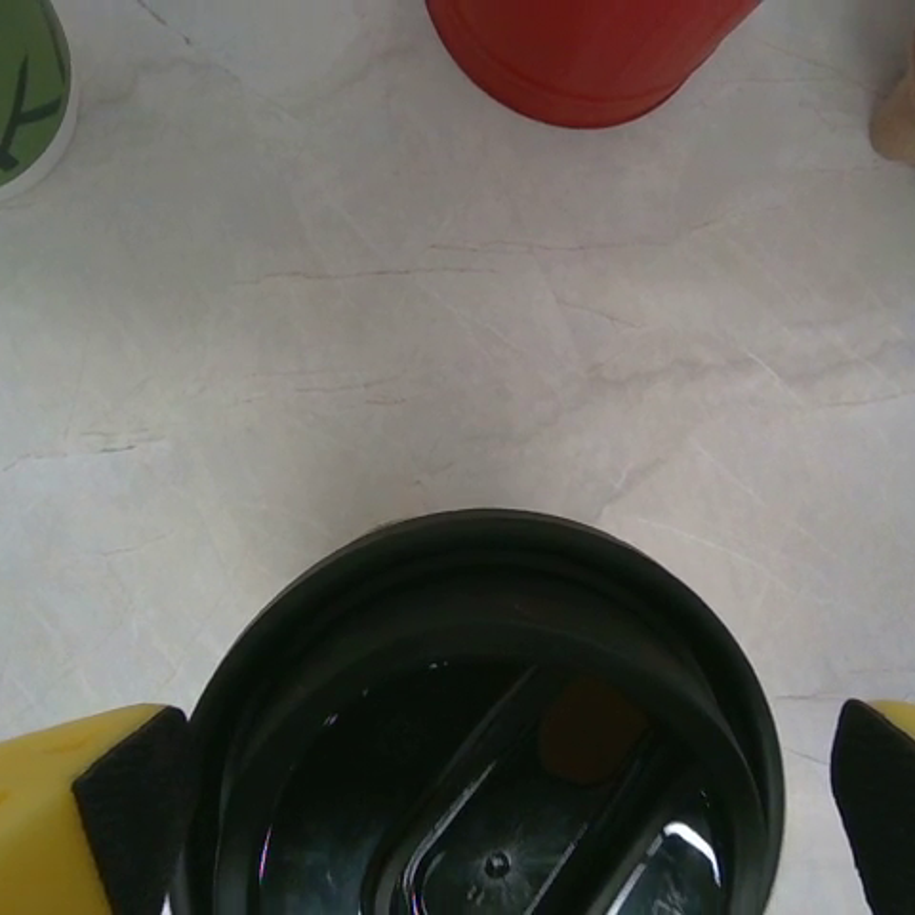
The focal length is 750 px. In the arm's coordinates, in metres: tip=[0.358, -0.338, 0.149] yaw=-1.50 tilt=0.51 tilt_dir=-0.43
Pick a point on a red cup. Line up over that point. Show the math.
Red cup: at (567, 61)
Spot straight below the gripper: (496, 718)
Gap right in the picture ≈ 0.040 m
Gap up in the picture ≈ 0.135 m
Picture right, in the arm's axes = (cos(yaw), sin(yaw)) = (cos(-1.50), sin(-1.50)) = (0.071, -0.997)
Picture up, in the arm's axes = (-sin(yaw), cos(yaw)) = (0.997, 0.071)
Move = gap right · picture right + gap up · picture up = 0.040 · (0.071, -0.997) + 0.135 · (0.997, 0.071) = (0.137, -0.030) m
Goal = tip + move = (0.358, -0.338) + (0.137, -0.030) = (0.495, -0.368) m
Length of the move = √(0.137² + (-0.030)²) = 0.140 m
Lined up to begin with (within 0.02 m)? 0.140 ≥ 0.02, so no
